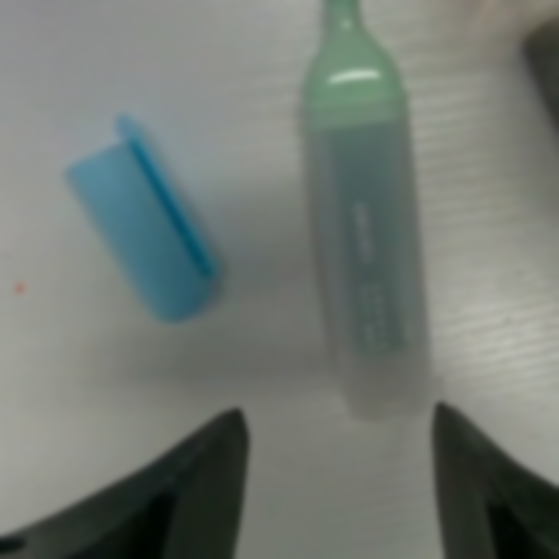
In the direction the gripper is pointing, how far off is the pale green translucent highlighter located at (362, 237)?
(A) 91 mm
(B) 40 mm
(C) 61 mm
B
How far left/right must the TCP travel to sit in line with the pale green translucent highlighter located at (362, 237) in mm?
6 mm right
